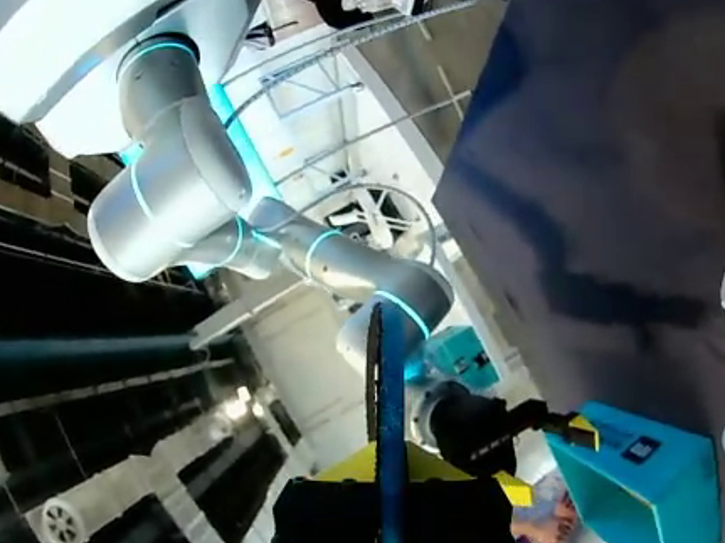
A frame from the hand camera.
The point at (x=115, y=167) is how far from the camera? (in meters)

about 4.686 m

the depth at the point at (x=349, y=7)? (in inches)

about 74.7 in

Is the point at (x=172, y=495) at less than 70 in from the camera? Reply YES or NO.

NO

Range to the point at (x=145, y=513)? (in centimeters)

about 321.3 cm

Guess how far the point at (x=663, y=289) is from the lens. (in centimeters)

about 32.3 cm

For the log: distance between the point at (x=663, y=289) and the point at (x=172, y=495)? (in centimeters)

about 569.7 cm

